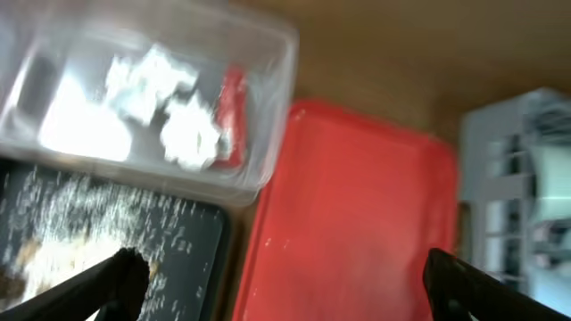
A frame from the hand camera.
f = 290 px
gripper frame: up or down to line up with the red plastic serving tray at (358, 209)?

To aim directly at the red plastic serving tray at (358, 209), the end effector must shift, in its own frame, down.

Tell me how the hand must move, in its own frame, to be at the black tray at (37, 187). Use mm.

Measured from the fingertips in the gripper frame, the black tray at (37, 187) lies 282 mm to the left, 97 mm down and 206 mm forward.

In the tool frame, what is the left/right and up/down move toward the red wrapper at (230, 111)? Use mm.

The in-plane displacement from the gripper axis to the red wrapper at (230, 111) amounts to 73 mm to the left and 36 mm down.

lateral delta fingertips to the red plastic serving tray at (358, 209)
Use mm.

The left-right offset of the red plastic serving tray at (358, 209) with respect to the end effector is 105 mm to the right.

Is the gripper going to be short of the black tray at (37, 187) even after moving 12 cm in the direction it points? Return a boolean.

true

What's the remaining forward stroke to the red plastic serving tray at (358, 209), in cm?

Projected onto the approach axis, the distance from the fingertips to the red plastic serving tray at (358, 209) comes to 27.6 cm.

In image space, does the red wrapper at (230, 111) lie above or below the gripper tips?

In the image, the red wrapper at (230, 111) is above the gripper tips.

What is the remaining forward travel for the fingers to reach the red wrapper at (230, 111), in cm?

For the fingertips to be even with the red wrapper at (230, 111), the arm must advance 29.9 cm.

